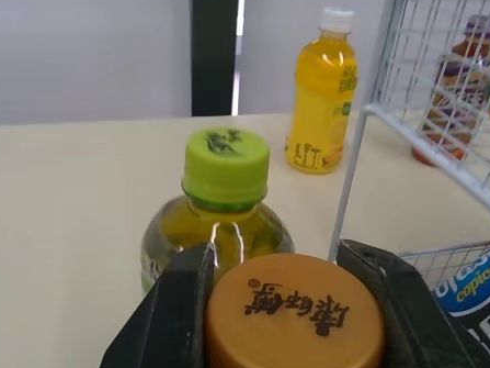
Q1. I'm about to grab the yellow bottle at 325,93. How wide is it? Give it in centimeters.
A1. About 5.9 centimeters.

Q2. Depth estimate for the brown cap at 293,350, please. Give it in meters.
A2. About 0.065 meters.

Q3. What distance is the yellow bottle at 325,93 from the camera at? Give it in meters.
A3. About 0.416 meters.

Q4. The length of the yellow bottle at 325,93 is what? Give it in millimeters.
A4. About 158 millimeters.

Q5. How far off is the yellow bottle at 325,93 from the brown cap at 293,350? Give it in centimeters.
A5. About 38.4 centimeters.

